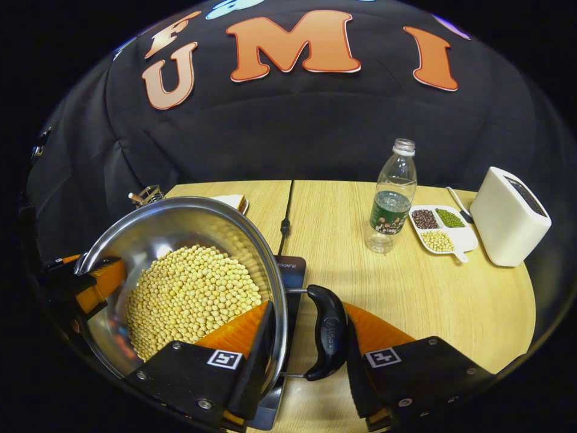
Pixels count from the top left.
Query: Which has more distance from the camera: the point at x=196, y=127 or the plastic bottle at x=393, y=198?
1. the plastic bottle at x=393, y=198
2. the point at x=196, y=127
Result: 2
